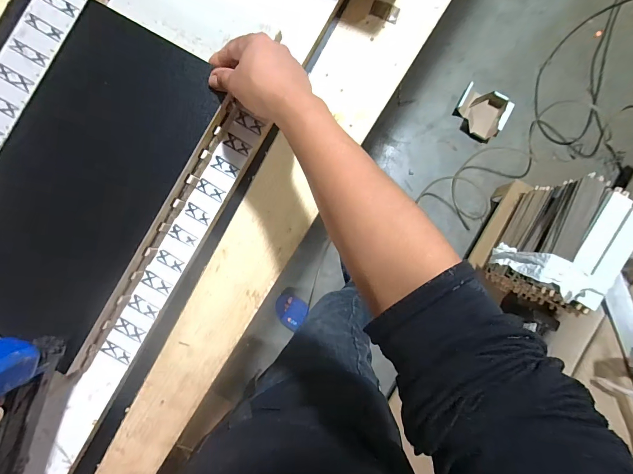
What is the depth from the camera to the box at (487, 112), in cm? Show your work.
Edges: (498, 92), (473, 139)
True size parallel to the image plane ~ 19.7 cm
Size in pixels = sqrt((498 - 473)**2 + (139 - 92)**2) = 53 px
Focal length ~ 320 px
Depth = focal length * true size / size in pixels = 320 * 19.7 / 53 = 118.9 cm
